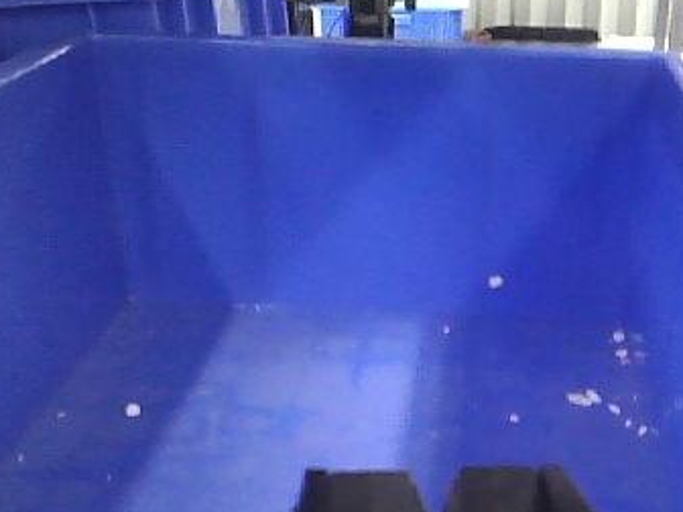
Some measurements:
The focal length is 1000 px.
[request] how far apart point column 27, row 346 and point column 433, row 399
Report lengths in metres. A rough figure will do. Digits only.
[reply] 0.20
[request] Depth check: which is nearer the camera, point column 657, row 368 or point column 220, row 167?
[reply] point column 657, row 368
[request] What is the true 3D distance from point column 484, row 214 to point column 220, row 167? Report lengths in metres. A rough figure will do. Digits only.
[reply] 0.15
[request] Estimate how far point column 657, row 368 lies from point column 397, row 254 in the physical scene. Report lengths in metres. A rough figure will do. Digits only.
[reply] 0.17
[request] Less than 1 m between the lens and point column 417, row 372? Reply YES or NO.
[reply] YES.
